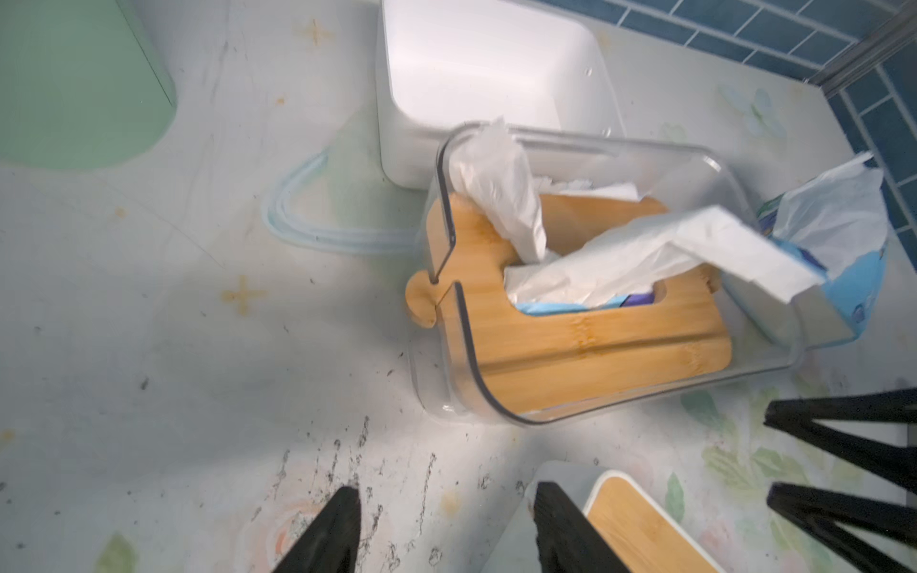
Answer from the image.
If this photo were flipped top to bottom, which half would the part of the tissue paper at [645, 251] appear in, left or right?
right
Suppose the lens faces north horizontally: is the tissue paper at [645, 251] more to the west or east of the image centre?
east
